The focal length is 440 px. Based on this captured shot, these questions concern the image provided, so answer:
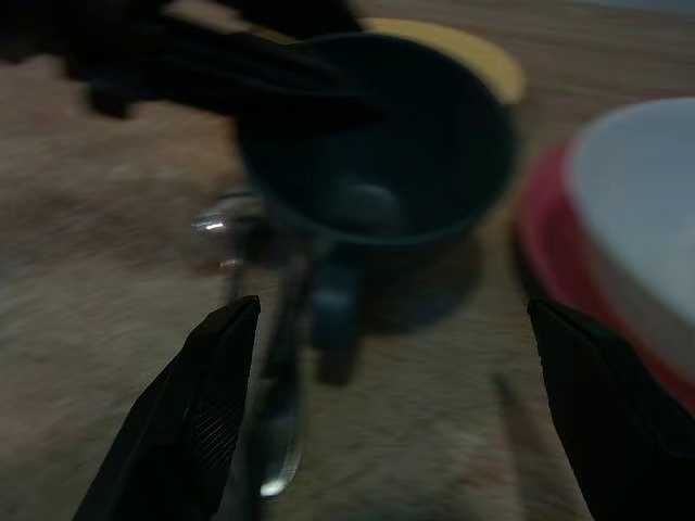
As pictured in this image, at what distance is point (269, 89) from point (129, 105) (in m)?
0.043

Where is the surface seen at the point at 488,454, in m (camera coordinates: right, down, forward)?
(0.044, 0.063, 0.138)

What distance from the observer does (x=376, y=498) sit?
0.422 ft

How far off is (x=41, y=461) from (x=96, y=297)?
0.205 feet

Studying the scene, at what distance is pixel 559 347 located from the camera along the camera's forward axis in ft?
0.304

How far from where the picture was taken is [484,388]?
5.98 inches

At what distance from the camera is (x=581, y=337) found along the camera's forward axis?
0.281 ft

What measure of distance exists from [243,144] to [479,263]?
111mm

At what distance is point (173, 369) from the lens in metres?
0.074

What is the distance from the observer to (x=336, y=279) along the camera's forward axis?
134 mm

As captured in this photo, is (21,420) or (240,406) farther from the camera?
(21,420)

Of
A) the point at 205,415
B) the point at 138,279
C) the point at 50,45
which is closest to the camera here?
the point at 205,415

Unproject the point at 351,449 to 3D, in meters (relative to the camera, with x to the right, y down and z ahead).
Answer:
(0.001, 0.061, 0.138)

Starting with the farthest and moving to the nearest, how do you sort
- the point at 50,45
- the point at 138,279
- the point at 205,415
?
the point at 138,279, the point at 50,45, the point at 205,415

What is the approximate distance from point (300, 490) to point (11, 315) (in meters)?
0.130

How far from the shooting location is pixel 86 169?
9.17 inches

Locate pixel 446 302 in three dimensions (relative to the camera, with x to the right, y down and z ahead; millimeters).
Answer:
(40, 19, 176)

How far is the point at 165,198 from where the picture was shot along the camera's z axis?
0.221m

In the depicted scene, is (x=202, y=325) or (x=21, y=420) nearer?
(x=202, y=325)

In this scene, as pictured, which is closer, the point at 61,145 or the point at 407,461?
the point at 407,461

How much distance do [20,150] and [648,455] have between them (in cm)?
29.7

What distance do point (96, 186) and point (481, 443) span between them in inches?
8.43

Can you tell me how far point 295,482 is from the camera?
13.1cm
